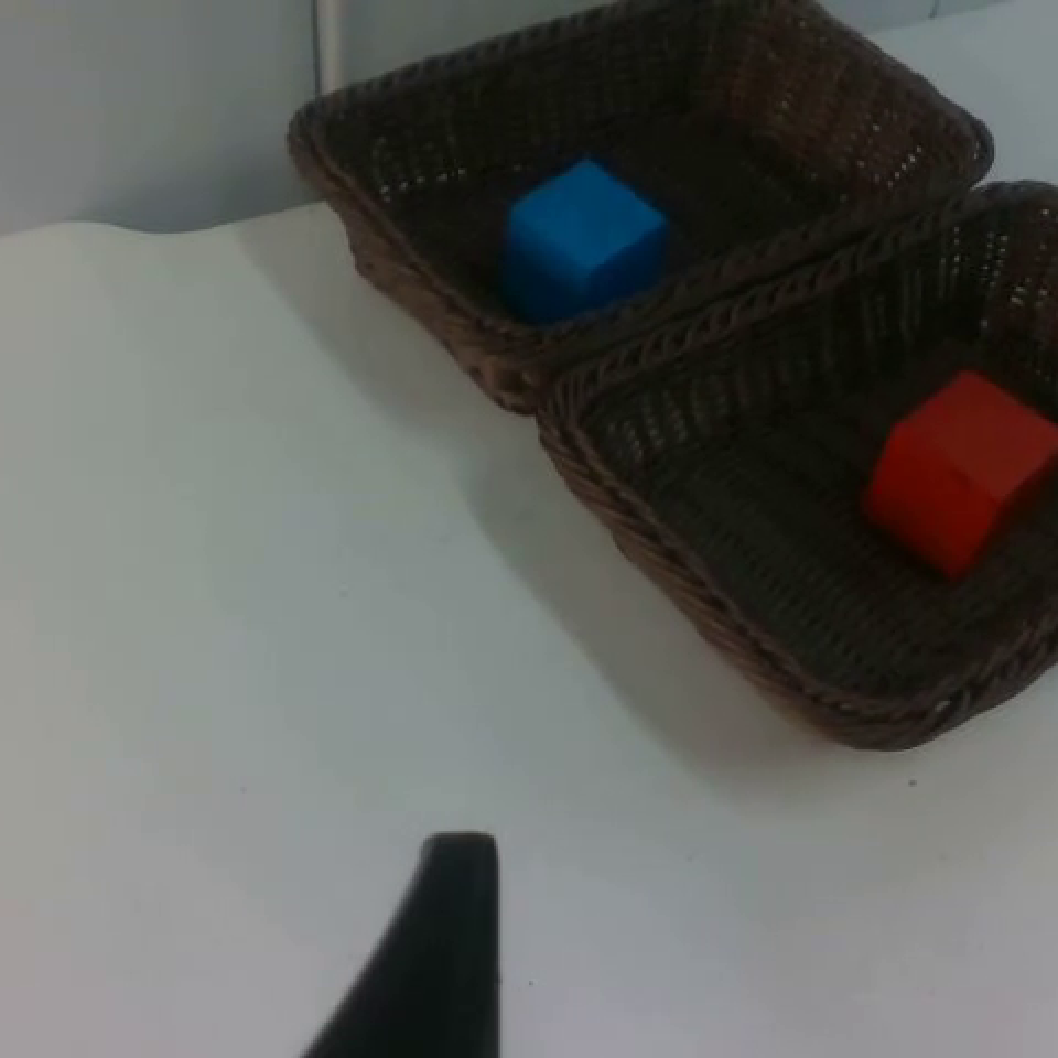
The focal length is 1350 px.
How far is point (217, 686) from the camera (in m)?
0.502
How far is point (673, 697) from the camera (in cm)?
50.8
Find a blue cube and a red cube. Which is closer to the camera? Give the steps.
Blue cube: pixel (585, 241), depth ≈ 57.1 cm
Red cube: pixel (959, 468), depth ≈ 50.2 cm
Comparison: 50.2 < 57.1
Answer: red cube
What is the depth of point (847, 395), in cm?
59.7
